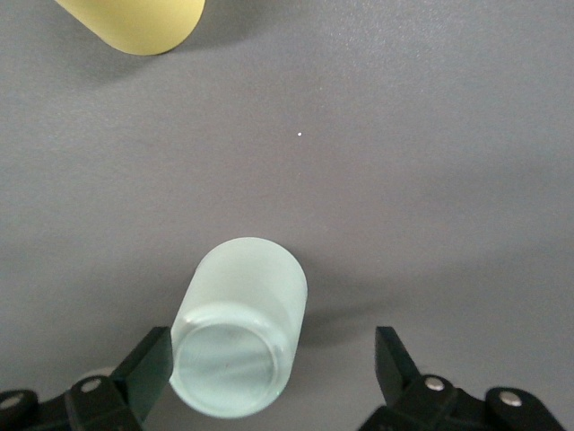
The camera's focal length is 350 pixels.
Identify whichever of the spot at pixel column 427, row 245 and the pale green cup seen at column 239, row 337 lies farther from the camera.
the spot at pixel column 427, row 245
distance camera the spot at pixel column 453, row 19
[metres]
0.202 m
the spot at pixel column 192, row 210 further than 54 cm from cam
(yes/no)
no
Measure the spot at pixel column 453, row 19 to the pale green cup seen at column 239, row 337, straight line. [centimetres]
21.1 cm
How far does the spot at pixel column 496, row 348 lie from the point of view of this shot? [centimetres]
24.3 cm
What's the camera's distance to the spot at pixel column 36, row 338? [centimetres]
23.6 cm
